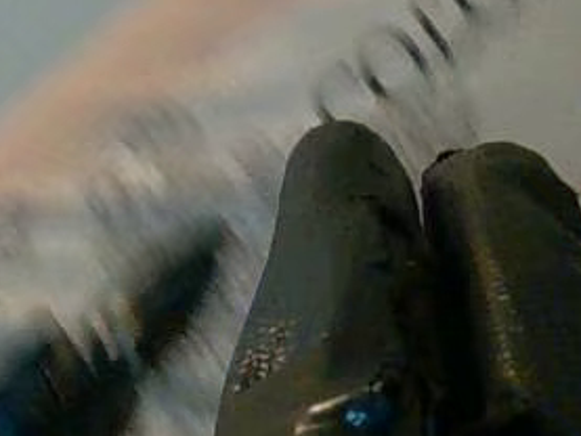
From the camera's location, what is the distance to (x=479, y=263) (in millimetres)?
70

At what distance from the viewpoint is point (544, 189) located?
0.266 feet

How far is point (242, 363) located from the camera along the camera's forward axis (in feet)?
0.227

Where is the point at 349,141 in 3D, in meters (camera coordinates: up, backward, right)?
(0.008, -0.093, 0.006)

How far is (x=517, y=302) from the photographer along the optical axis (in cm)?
6.6

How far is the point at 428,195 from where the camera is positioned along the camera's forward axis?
87mm

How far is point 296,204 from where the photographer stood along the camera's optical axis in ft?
0.269

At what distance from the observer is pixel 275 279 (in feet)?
0.242

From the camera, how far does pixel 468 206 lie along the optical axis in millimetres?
77

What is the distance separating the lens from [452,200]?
8.0 cm
